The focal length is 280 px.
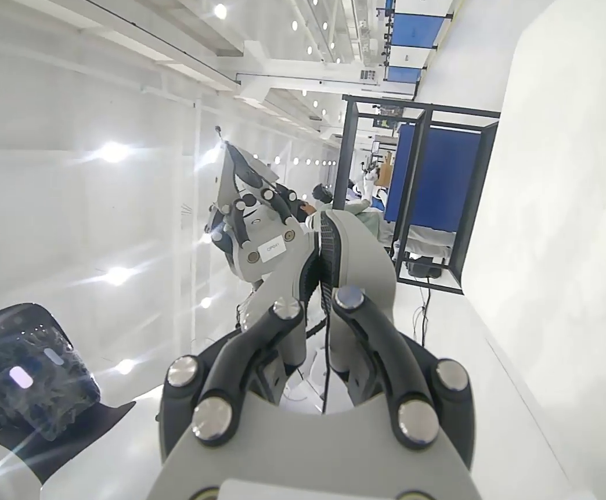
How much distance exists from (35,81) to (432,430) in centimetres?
369.8

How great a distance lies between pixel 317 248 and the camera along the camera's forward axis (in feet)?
0.394

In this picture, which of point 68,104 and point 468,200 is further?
point 68,104

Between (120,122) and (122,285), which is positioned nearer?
(120,122)

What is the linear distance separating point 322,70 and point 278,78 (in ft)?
2.597

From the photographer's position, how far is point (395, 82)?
5.469 m

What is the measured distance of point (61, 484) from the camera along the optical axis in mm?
335

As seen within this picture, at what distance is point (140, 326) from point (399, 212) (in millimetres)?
3949

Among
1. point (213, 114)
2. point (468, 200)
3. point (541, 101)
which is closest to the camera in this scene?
point (541, 101)

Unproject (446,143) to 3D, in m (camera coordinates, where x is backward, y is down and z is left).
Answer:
(-1.663, -0.678, -0.924)

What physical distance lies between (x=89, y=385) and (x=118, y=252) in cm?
356.5

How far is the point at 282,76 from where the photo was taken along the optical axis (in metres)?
4.660

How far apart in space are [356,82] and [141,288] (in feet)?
16.082

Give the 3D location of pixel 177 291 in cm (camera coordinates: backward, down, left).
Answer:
(-446.2, 64.6, 195.2)

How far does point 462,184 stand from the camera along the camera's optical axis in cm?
164.1

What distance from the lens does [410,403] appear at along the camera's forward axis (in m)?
0.062

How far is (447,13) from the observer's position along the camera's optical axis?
3.935 m

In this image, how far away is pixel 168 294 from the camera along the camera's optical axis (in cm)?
434.3

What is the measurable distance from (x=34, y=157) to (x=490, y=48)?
14.960 ft

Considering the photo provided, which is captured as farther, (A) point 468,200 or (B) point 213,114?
(B) point 213,114

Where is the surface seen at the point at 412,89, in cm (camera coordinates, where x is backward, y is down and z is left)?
(-553.2, -343.8, -238.2)

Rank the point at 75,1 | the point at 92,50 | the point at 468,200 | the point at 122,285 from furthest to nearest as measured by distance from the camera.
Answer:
the point at 122,285, the point at 92,50, the point at 75,1, the point at 468,200

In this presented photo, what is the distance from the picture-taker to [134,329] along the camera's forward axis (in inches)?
153.50
